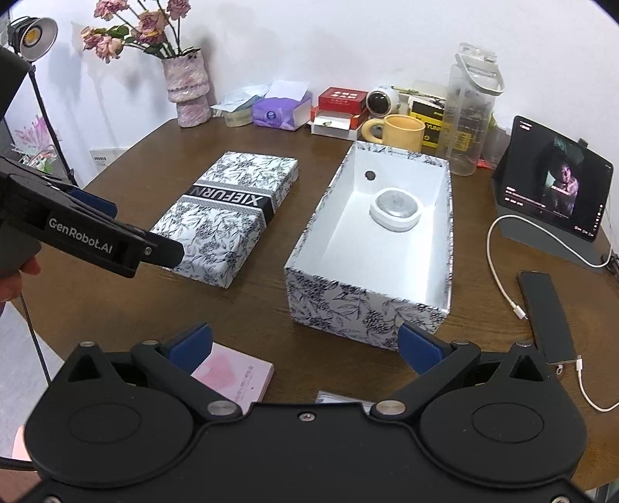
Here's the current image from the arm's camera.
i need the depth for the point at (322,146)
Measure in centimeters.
59.5 centimeters
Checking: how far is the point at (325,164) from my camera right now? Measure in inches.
21.4 inches
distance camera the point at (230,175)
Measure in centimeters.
45.9 centimeters
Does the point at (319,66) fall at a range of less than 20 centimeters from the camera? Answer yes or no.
No
